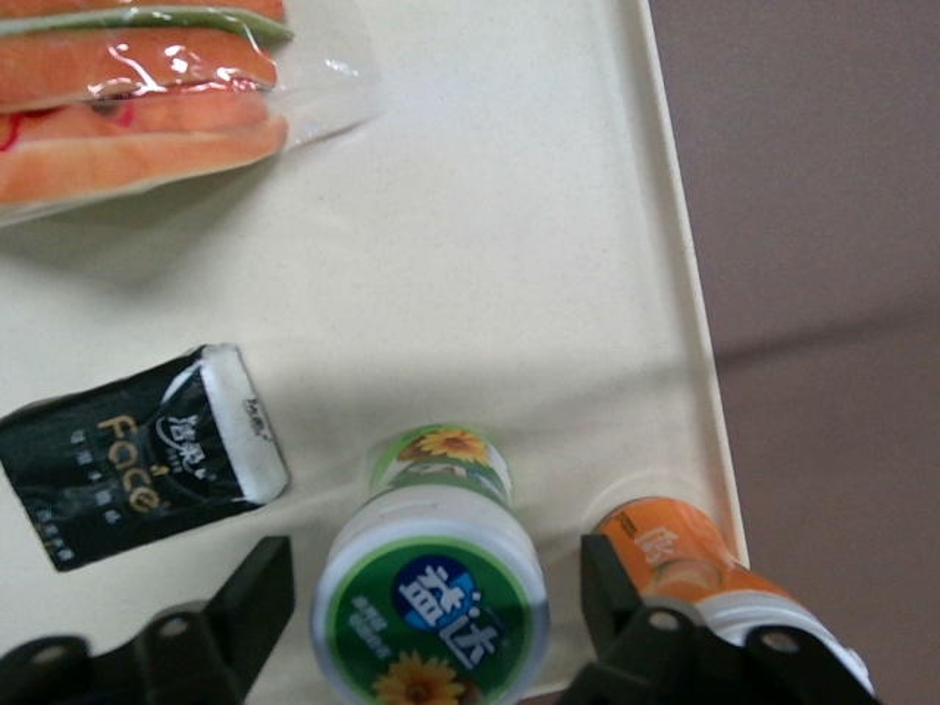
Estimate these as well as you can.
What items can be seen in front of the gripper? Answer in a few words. Bagged bread-like food, black tissue pack, green-and-white bottle, orange-and-white bottle
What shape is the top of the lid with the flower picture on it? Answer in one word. Round
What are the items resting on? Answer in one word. Tray
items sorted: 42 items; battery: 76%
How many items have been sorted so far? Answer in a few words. 42 items
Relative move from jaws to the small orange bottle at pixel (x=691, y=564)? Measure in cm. right by 7.2, down by 1.0 and forward by 0.9
